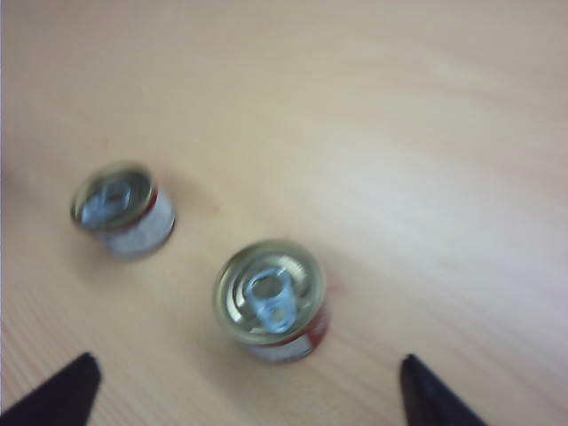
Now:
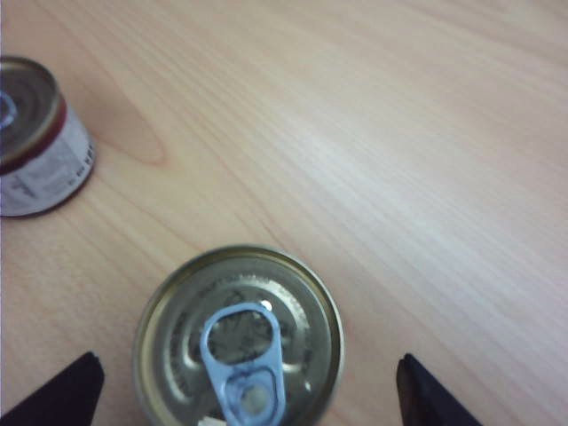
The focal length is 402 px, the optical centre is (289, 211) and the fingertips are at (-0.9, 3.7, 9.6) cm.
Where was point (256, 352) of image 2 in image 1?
[278, 292]
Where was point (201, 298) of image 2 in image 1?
[246, 270]
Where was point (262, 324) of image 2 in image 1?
[280, 279]
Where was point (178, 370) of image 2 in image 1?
[237, 306]
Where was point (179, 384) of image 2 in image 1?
[238, 312]
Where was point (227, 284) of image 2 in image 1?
[259, 262]
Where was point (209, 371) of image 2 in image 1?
[253, 304]
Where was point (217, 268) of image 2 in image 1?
[253, 254]
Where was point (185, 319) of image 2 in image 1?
[238, 281]
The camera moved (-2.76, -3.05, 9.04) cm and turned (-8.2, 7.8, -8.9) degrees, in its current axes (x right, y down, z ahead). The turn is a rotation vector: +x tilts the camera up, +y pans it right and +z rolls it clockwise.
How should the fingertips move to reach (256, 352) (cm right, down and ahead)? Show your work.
Same point in image 1: (278, 292)
Lens distortion: small
With the camera's turn undone = (278, 292) rotated by (8.2, -7.8, 8.9) degrees = (216, 227)
Parallax in y = 227 − 352 = -125 px
Pixels from centre = 227 − 211 = 16 px
Depth = (focal length × move down − pixels from centre × move ahead) / parallax = (402 × (-3.05) − 16 × 9.04) / (-125) = (-1226.1 − 144.64) / (-125) = -1370.74 / (-125) = 11.0 cm
Right of the camera = (x − centre x) × depth / focal length = (256 − 289) × 11.0 / 402 = -0.9 cm
Down from the camera = (y − centre y) × depth / focal length = (352 − 211) × 11.0 / 402 = 3.9 cm
From the fingertips = (right, down, depth) − fingertips = (-0.9, 3.9, 11.0) − (-0.9, 3.7, 9.6) = (0.0, 0.2, 1.4) cm
Between the fingers? maybe
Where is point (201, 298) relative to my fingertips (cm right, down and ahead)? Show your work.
Same point in image 1: (246, 270)
Lens distortion: small
With the camera's turn undone = (246, 270) rotated by (8.2, -7.8, 8.9) degrees = (186, 201)
Parallax in y = 201 − 298 = -97 px
Pixels from centre = 201 − 211 = -10 px
Depth = (focal length × move down − pixels from centre × move ahead) / parallax = (402 × (-3.05) − (-10) × 9.04) / (-97) = (-1226.1 − (-90.4)) / (-97) = -1135.7 / (-97) = 11.7 cm
Right of the camera = (x − centre x) × depth / focal length = (201 − 289) × 11.7 / 402 = -2.6 cm
Down from the camera = (y − centre y) × depth / focal length = (298 − 211) × 11.7 / 402 = 2.5 cm
From the fingertips = (right, down, depth) − fingertips = (-2.6, 2.5, 11.7) − (-0.9, 3.7, 9.6) = (-1.7, -1.2, 2.1) cm
Between the fingers? no
